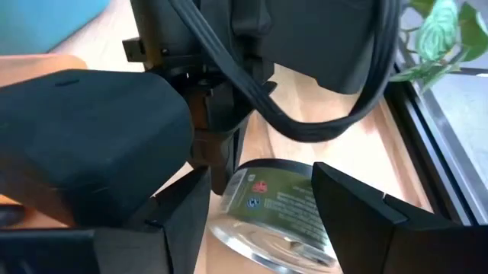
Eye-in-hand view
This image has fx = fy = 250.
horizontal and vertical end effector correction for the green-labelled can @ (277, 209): right: 0.6 cm and down: 1.7 cm
